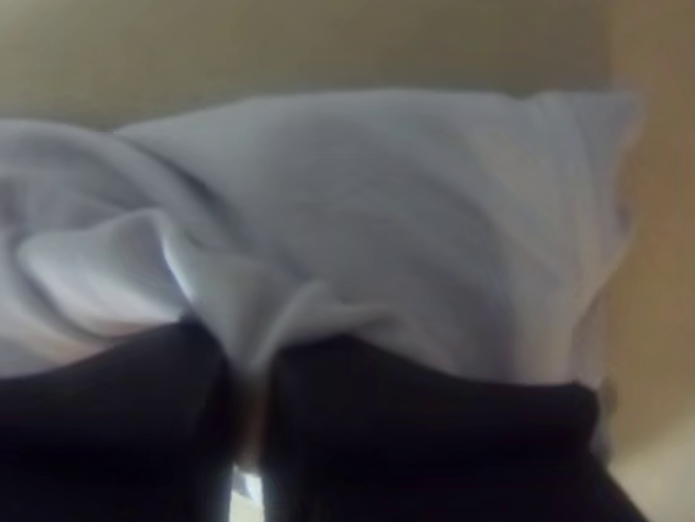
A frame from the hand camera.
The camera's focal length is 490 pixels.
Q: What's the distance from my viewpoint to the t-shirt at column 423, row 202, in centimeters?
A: The depth is 10.1 centimeters.
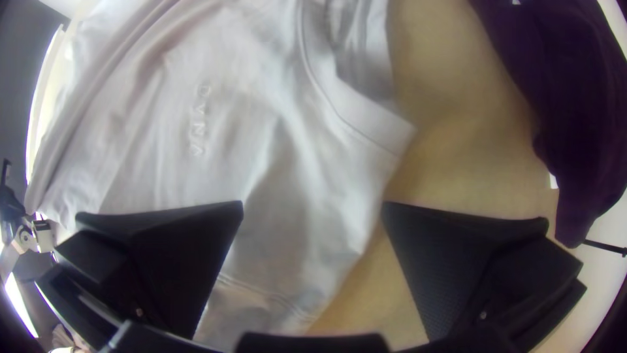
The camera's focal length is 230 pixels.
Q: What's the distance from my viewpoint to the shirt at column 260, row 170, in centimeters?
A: The depth is 14.9 centimeters.
